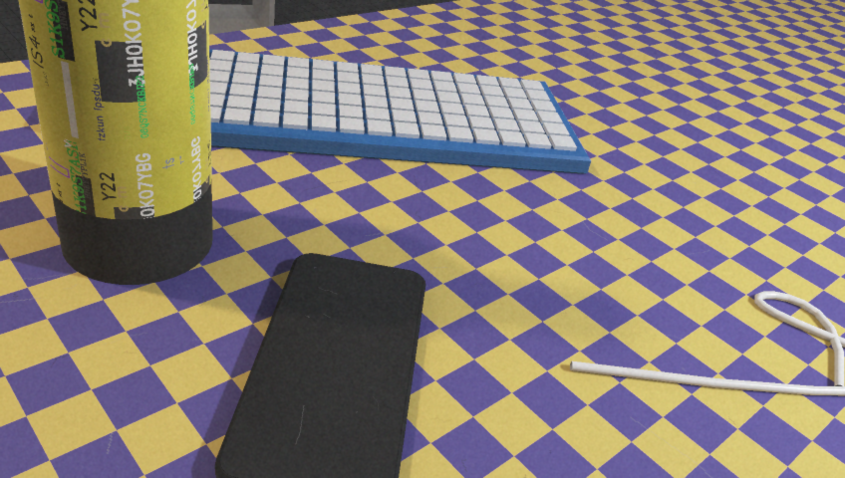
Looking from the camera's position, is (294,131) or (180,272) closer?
(180,272)

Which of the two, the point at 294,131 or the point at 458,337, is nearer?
the point at 458,337

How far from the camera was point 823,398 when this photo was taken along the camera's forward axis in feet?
1.228

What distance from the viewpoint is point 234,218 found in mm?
422

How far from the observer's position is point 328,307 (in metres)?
0.361

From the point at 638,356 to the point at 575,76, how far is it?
0.367 meters

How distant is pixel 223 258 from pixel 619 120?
1.198ft

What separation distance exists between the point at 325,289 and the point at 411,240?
77 millimetres

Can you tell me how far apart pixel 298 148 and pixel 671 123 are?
325 millimetres

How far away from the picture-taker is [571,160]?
1.700 ft

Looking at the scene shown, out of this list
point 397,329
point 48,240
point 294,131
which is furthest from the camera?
point 294,131

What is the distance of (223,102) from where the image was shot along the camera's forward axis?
0.503 meters

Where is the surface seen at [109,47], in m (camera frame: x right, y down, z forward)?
(-0.125, -0.077, 0.293)

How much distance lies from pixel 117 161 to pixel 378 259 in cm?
14.8

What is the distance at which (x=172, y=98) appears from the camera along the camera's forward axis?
0.319 m

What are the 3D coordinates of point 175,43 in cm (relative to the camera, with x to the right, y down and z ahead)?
(-10.3, -8.2, 30.7)

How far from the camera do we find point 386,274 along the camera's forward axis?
15.31 inches

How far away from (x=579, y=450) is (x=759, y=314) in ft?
0.554

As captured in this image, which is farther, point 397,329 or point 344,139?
point 344,139

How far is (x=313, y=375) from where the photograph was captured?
324mm

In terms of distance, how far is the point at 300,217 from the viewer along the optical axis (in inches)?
17.04

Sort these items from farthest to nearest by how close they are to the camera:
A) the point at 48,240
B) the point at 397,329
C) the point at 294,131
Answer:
the point at 294,131 > the point at 48,240 > the point at 397,329

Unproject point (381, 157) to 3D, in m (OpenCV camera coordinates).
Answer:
(-0.028, -0.055, 0.499)
